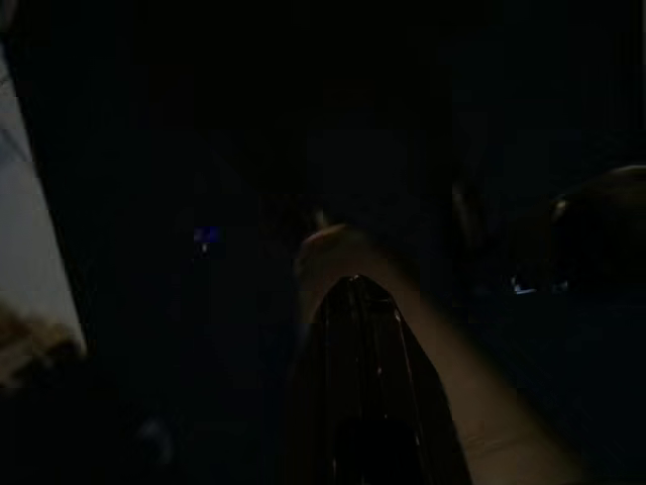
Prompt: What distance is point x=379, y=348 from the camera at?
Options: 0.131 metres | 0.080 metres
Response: 0.080 metres

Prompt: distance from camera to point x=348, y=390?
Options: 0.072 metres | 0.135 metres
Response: 0.072 metres

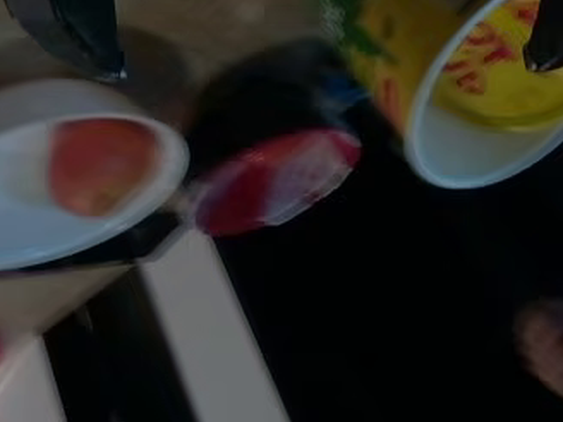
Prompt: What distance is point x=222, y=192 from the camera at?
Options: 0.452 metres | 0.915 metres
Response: 0.452 metres

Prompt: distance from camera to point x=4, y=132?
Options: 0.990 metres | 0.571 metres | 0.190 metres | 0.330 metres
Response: 0.330 metres

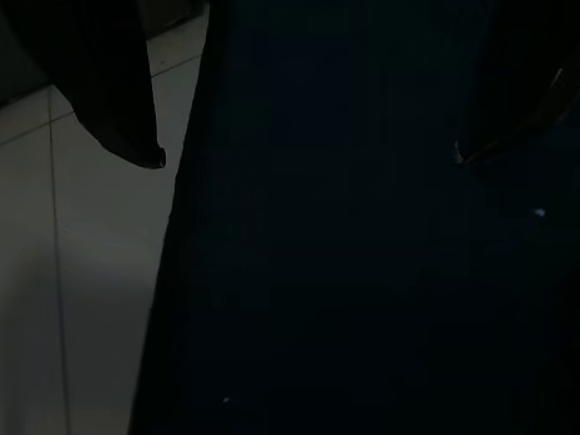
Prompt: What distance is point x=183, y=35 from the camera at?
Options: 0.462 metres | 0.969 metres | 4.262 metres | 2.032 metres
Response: 0.969 metres

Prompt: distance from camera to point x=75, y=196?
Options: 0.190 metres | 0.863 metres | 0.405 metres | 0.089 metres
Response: 0.863 metres

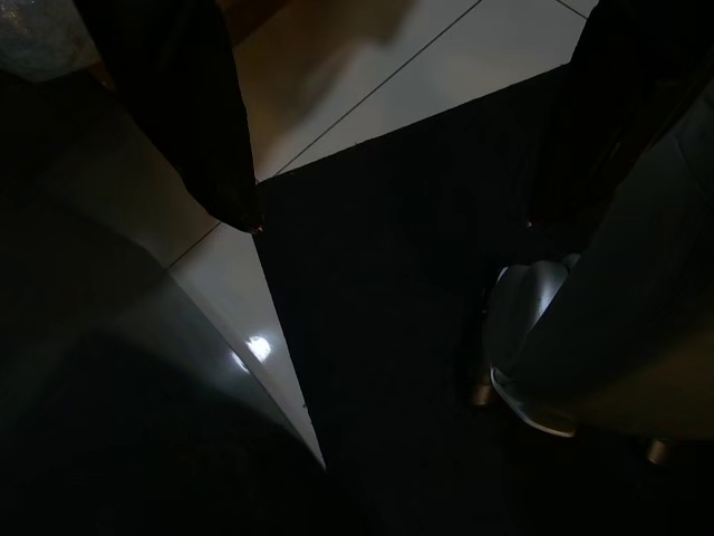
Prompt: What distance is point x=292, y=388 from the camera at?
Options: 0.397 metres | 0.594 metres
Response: 0.594 metres

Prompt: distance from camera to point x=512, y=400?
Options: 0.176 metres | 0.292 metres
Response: 0.292 metres

